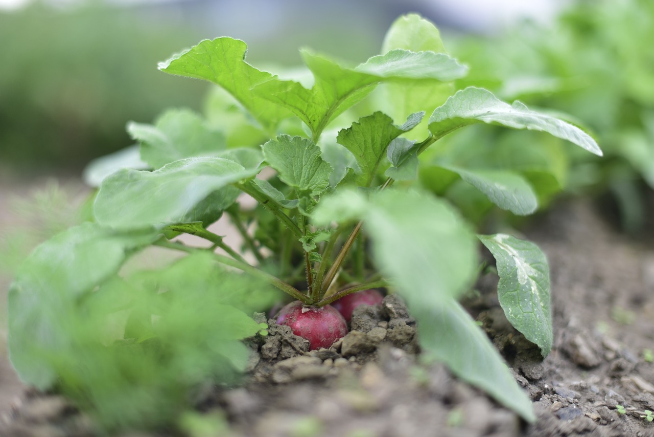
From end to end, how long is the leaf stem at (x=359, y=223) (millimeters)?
83 mm

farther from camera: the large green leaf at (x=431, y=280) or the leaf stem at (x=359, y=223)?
The leaf stem

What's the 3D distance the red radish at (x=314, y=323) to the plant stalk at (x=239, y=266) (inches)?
1.4 in

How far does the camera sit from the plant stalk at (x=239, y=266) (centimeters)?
29.2 cm

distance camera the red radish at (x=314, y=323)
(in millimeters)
291 mm

